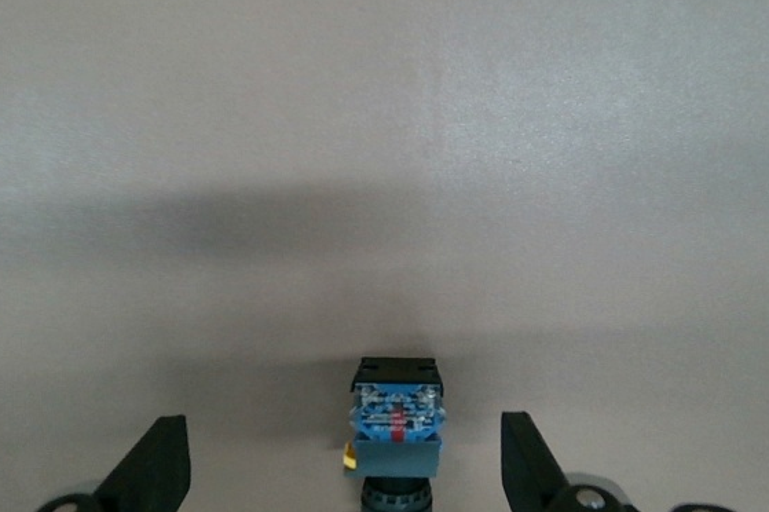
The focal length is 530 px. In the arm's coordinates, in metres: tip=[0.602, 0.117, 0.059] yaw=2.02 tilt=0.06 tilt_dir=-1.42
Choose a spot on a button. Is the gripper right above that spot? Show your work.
Button: pixel (399, 448)
Spot straight below the gripper: (356, 377)
Gap right in the picture ~ 0.016 m
Gap up in the picture ~ -0.023 m
Picture right, in the arm's axes = (cos(yaw), sin(yaw)) = (cos(2.02), sin(2.02)) = (-0.434, 0.901)
Picture up, in the arm's axes = (-sin(yaw), cos(yaw)) = (-0.901, -0.434)
Move = gap right * picture right + gap up * picture up = 0.016 * (-0.434, 0.901) + (-0.023) * (-0.901, -0.434) = (0.014, 0.024) m
Goal = tip + move = (0.602, 0.117) + (0.014, 0.024) = (0.616, 0.141) m
Distance to move = sqrt(0.014**2 + 0.024**2) = 0.028 m
Lined up (within 0.02 m)? 0.028 >= 0.02, so no
